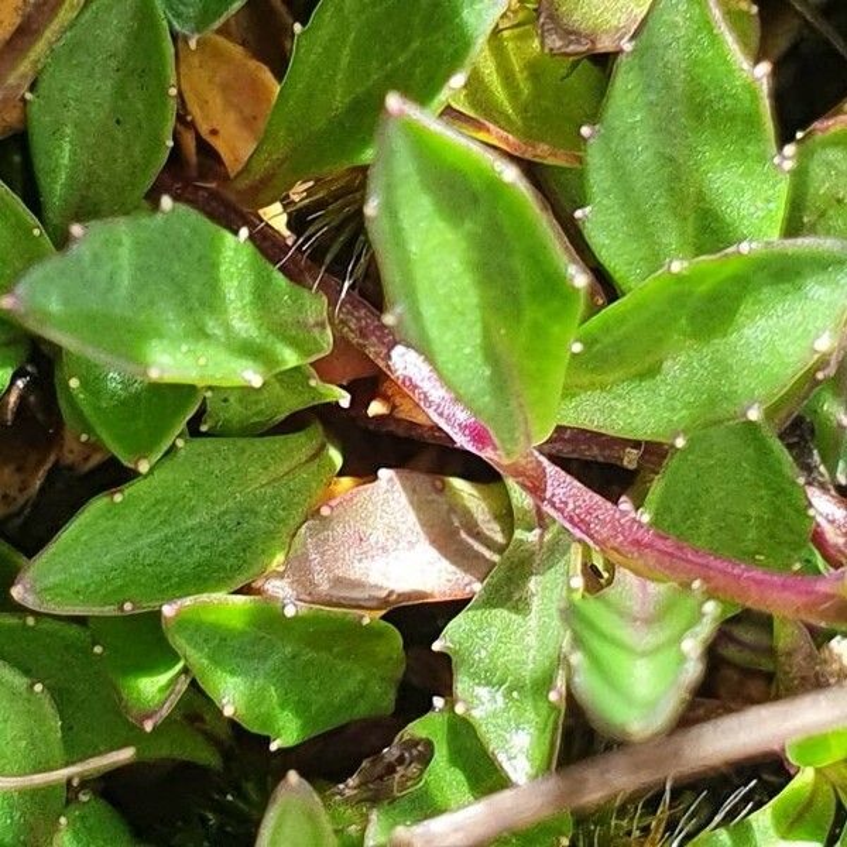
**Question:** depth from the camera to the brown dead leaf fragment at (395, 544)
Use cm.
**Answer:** 9.6 centimeters

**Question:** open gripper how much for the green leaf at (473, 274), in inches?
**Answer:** 0.3 inches

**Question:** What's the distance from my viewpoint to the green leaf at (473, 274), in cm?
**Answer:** 8.1 centimeters

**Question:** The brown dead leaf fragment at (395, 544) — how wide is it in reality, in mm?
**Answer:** 6 millimeters

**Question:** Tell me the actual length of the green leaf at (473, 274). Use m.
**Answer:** 0.013 meters

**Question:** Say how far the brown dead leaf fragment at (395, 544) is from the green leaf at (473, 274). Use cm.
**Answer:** 1.9 centimeters

